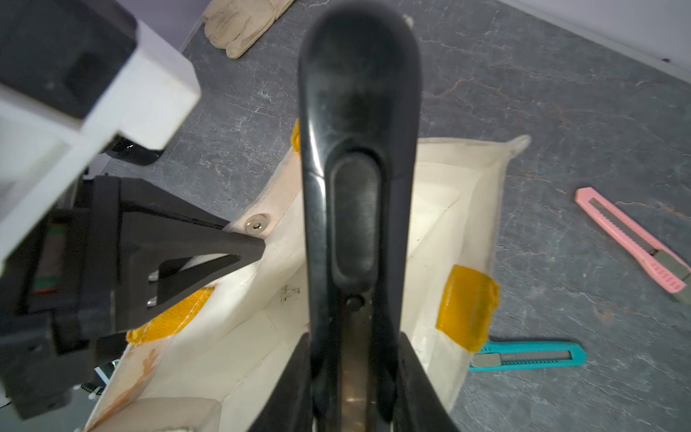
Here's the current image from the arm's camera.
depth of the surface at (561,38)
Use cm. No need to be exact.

35 cm

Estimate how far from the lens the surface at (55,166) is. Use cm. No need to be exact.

7 cm

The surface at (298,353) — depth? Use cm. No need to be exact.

7 cm

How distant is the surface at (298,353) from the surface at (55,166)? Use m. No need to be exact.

0.08 m

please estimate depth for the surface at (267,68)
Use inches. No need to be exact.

17 in

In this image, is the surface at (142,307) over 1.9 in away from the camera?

yes

